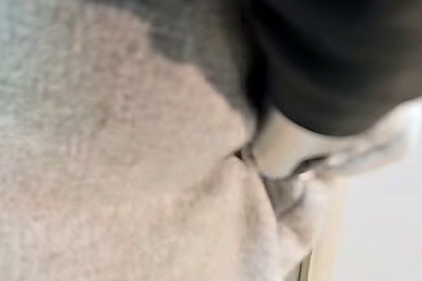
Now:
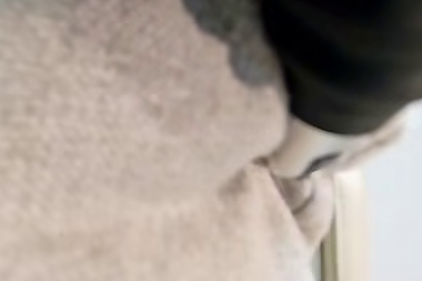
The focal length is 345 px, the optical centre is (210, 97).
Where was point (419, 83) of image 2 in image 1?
on the gripper
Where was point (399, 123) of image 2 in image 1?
on the gripper
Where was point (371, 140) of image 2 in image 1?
on the gripper
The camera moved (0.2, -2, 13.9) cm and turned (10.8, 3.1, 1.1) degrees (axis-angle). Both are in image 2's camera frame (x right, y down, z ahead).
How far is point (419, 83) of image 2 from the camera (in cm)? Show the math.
Same point in image 1: it moves with the camera, so can't triangulate
Depth by eye ≈ 6.1 cm
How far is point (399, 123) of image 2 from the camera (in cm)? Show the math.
Same point in image 1: it moves with the camera, so can't triangulate
Depth by eye ≈ 7.9 cm
